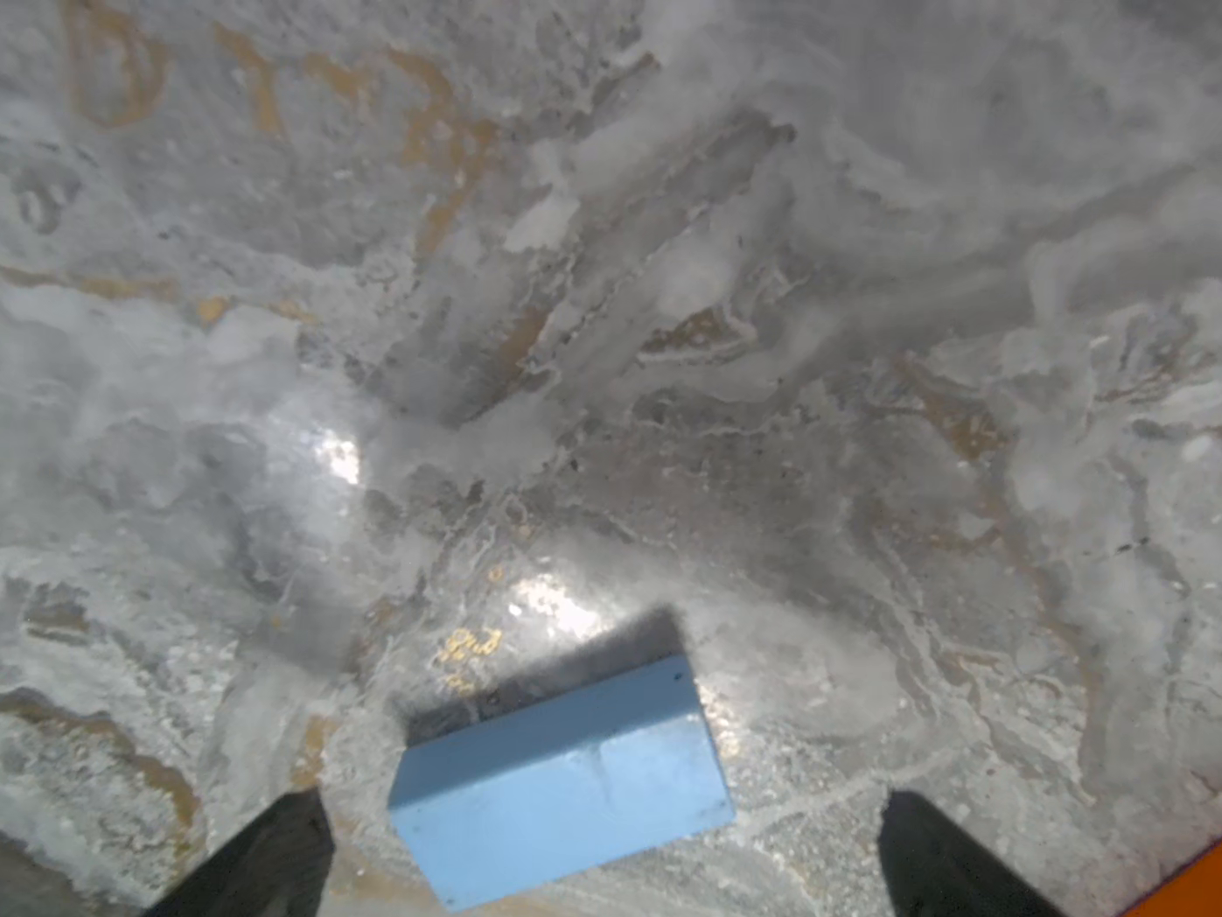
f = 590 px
* **required jaw opening for the light blue block at [577, 781] (metres):** 0.032
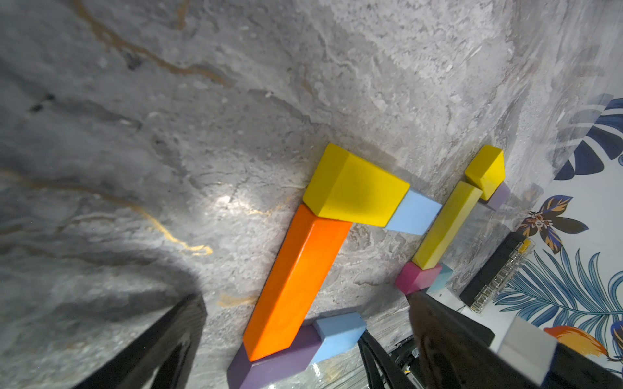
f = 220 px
* **required jaw opening for the short yellow wooden block at [353, 192] (metres):** 0.029
